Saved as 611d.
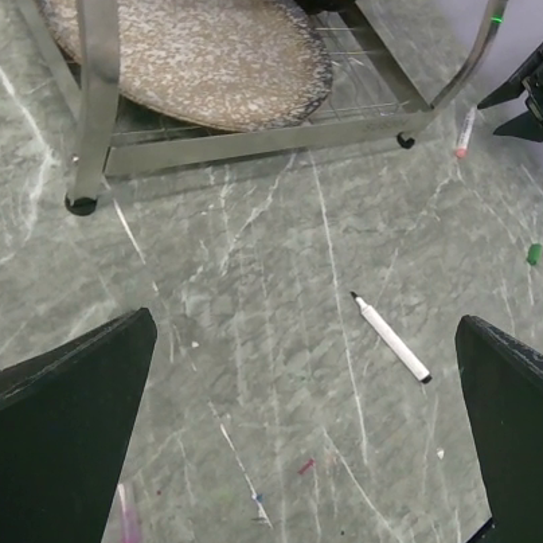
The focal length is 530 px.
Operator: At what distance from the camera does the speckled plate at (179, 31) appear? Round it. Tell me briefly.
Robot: About 48cm from the camera.
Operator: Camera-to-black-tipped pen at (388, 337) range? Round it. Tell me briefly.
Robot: 50cm from the camera.
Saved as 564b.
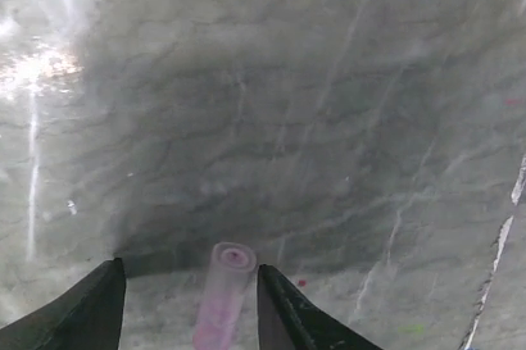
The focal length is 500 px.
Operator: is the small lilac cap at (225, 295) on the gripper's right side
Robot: Yes
